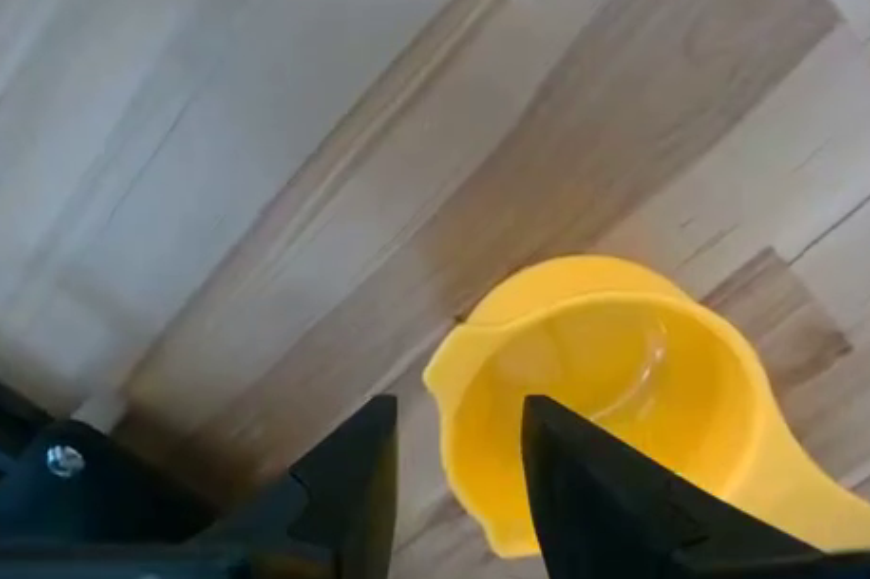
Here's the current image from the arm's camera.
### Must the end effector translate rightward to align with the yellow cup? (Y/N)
Y

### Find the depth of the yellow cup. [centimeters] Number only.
16.3

